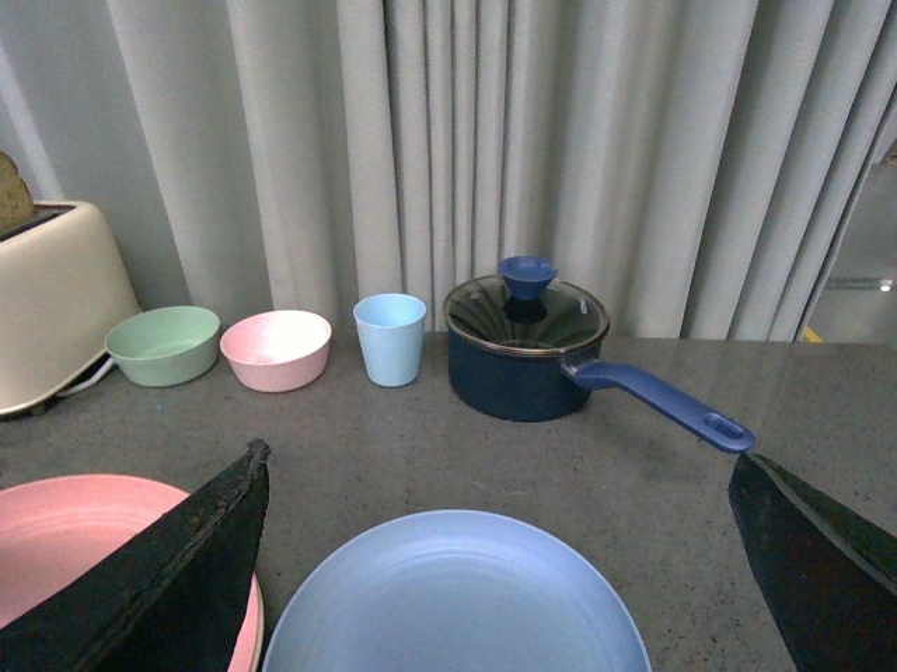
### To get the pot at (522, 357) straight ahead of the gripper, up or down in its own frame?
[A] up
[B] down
B

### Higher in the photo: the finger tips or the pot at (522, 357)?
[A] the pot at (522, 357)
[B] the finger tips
A

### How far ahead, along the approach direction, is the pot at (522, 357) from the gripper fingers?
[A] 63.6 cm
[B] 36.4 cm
B

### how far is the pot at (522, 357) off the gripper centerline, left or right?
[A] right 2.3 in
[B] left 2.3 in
A

